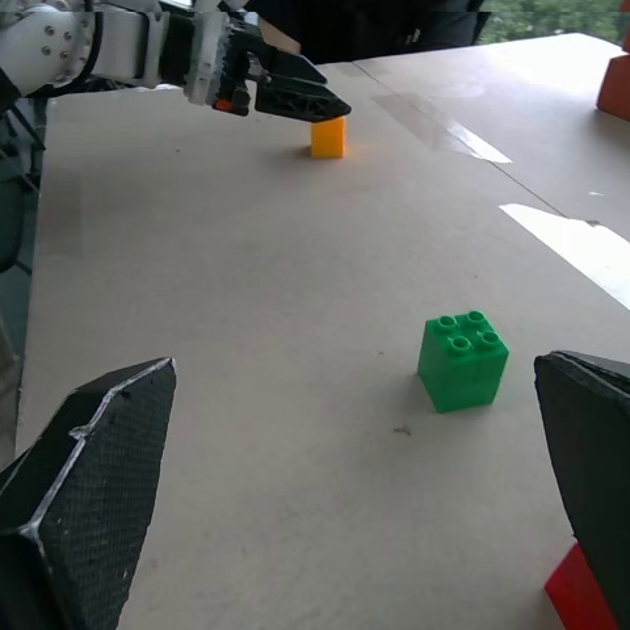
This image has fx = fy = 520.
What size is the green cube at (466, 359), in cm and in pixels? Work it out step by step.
True span ≈ 4.7 cm
Edges: (418, 369), (508, 351)
Span in pixels = √((508 − 418)² + (369 − 351)²) = 92 px
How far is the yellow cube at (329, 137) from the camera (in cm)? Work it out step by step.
True span ≈ 2.9 cm
Edges: (311, 137), (344, 137)
Span in pixels = 344 − 311 = 33 px
Depth = focal length × true span / span in pixels = 520 × 2.9 / 33 = 45.7 cm
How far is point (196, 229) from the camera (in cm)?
38.6
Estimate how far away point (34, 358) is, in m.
0.29
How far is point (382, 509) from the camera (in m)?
0.22
